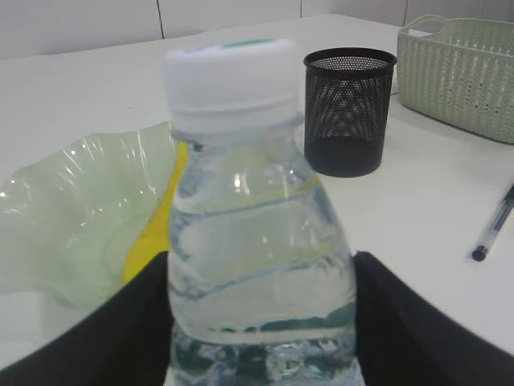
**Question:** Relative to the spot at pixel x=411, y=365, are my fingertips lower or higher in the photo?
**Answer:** The fingertips are higher in the photo.

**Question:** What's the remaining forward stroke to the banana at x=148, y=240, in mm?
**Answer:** 122 mm ahead.

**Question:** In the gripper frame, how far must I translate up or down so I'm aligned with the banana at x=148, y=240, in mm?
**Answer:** Shift 55 mm down.

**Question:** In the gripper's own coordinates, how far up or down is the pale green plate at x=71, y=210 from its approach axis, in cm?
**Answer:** Move 6.1 cm down.

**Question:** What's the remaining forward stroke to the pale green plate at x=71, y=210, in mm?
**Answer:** 181 mm ahead.

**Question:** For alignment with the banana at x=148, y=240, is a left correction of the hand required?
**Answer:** yep

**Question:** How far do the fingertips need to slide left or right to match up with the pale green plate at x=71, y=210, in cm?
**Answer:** Around 14.9 cm to the left.

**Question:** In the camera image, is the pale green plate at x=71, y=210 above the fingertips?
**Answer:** Yep.

